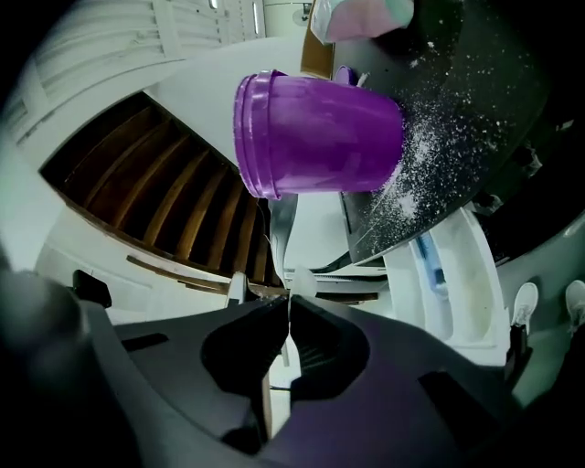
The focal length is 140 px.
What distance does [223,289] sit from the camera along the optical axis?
56.59 inches

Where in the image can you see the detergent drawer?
(454,275)

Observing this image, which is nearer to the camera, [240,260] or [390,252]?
[390,252]

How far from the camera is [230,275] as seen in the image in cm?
115.1

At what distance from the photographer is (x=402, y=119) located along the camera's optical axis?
0.095m

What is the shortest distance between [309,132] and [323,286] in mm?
762

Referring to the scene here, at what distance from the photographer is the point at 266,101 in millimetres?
88

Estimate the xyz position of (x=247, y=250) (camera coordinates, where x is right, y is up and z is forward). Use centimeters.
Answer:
(-47.7, -22.5, 141.3)

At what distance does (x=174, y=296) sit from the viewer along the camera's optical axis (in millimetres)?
1433

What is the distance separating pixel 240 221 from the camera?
159.1 centimetres

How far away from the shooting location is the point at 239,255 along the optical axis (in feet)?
4.517

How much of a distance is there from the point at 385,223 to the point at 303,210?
0.347 meters

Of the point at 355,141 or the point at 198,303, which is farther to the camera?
the point at 198,303

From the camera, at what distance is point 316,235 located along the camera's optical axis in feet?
1.586

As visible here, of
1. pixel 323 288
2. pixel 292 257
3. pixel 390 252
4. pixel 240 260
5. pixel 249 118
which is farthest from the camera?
pixel 240 260

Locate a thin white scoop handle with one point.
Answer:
(291,290)

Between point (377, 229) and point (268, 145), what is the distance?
16.3cm

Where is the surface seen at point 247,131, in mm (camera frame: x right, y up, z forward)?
(-37, 81, 96)

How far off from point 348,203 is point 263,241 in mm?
1530
